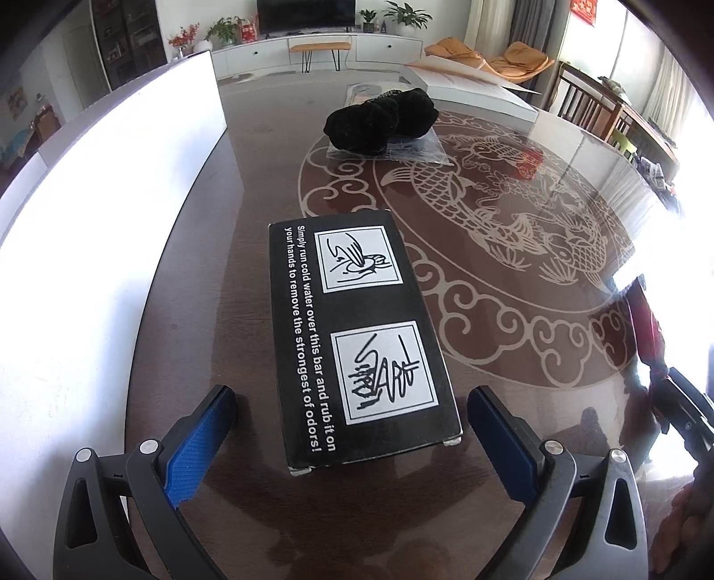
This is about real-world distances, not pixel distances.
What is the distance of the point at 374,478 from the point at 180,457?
3.01 inches

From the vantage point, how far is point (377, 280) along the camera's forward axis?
0.335ft

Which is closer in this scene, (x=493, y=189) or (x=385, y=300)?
(x=385, y=300)

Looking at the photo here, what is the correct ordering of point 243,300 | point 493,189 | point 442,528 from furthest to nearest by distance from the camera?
1. point 493,189
2. point 243,300
3. point 442,528

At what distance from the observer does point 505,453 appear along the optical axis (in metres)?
0.074

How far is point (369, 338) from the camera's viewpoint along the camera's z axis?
0.091 meters

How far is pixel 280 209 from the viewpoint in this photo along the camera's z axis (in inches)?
6.59

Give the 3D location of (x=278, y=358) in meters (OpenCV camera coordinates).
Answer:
(-0.024, 0.016, 0.088)

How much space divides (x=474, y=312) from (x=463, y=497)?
0.094 metres

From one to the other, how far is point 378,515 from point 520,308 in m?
0.132

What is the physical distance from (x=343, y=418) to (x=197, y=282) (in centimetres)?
11.7

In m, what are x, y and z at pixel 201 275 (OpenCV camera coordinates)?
(-0.087, -0.020, 0.143)

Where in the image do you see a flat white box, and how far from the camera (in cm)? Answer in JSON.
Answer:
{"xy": [469, 87], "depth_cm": 28.0}

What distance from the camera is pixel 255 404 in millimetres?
113

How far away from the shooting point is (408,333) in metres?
0.093

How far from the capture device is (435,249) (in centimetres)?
15.5

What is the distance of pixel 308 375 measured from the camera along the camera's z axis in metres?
0.085

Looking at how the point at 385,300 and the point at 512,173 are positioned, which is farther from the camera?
the point at 512,173

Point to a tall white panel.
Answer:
(103,214)
